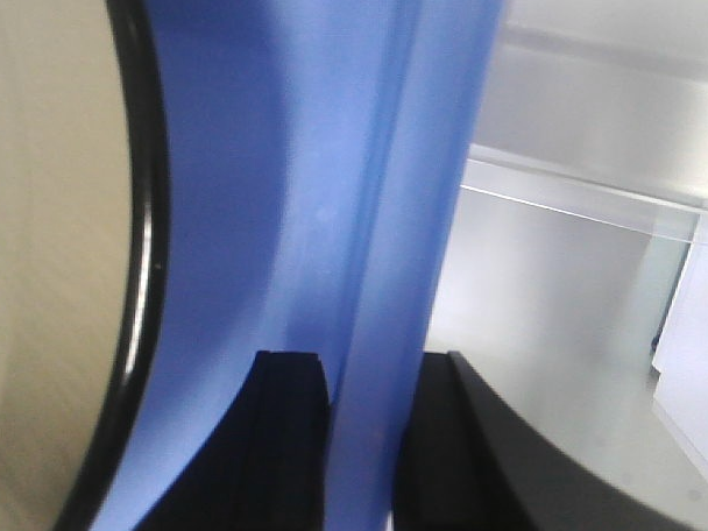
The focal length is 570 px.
The point at (205, 50) appears at a camera distance of 13 cm.
Of the point at (273, 82) and the point at (295, 418), nearest the camera position is the point at (295, 418).
Between the point at (363, 161) and the point at (363, 416), the one that lies farther from the camera is the point at (363, 161).
The image puts the point at (432, 515) at a depth of 7 cm.
The point at (394, 402) appears at a camera distance of 10 cm.
